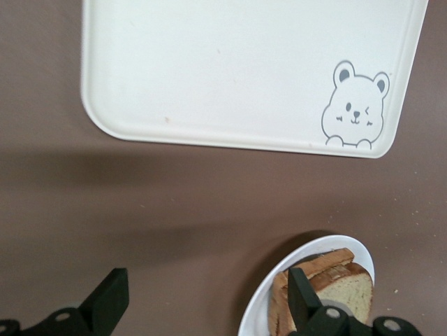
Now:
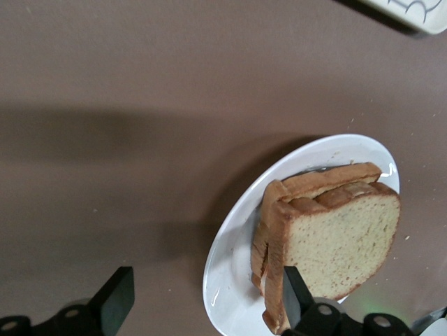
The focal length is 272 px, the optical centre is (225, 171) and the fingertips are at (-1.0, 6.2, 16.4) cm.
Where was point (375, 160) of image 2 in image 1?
[349, 247]
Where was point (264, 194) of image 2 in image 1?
[273, 282]
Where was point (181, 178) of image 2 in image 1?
[219, 275]
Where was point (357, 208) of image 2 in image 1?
[337, 286]
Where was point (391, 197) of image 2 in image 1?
[362, 274]
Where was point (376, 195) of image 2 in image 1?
[350, 276]
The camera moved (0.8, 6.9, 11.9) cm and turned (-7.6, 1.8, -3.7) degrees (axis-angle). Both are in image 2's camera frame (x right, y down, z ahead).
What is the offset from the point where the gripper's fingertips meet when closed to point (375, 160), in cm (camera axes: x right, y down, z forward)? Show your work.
Match in image 1: (349, 247)
Lens distortion: small
Corrected for the turn = (349, 247) rotated by (7.6, -1.8, 3.7) degrees = (332, 216)
Shift in y = 216 - 160 = 56 px
Pixels from centre = 216 - 171 = 45 px
Depth = (focal length * move down - pixels from centre * move ahead) / shift = (272 * 6.9 - 45 * 11.9) / 56 = (1876.8 - 535.5) / 56 = 1341.3 / 56 = 24.0 cm
Right of the camera = (x - centre x) * depth / focal length = (375 - 225) * 24.0 / 272 = 13.2 cm
Down from the camera = (y - centre y) * depth / focal length = (160 - 171) * 24.0 / 272 = -1.0 cm
Offset = (right, down, depth) - fingertips = (13.2, -1.0, 24.0) - (-1.0, 6.2, 16.4) = (14.2, -7.2, 7.6) cm
Would closing now pinch that exact spot? no
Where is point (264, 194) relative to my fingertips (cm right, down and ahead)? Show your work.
Match in image 1: (273, 282)
Lens distortion: small
Corrected for the turn = (273, 282) rotated by (7.6, -1.8, 3.7) degrees = (257, 244)
Shift in y = 244 - 194 = 50 px
Pixels from centre = 244 - 171 = 73 px
Depth = (focal length * move down - pixels from centre * move ahead) / shift = (272 * 6.9 - 73 * 11.9) / 50 = (1876.8 - 868.7) / 50 = 1008.1 / 50 = 20.2 cm
Right of the camera = (x - centre x) * depth / focal length = (264 - 225) * 20.2 / 272 = 2.9 cm
Down from the camera = (y - centre y) * depth / focal length = (194 - 171) * 20.2 / 272 = 1.7 cm
Offset = (right, down, depth) - fingertips = (2.9, 1.7, 20.2) - (-1.0, 6.2, 16.4) = (3.9, -4.5, 3.8) cm
Would closing now pinch that exact spot? no
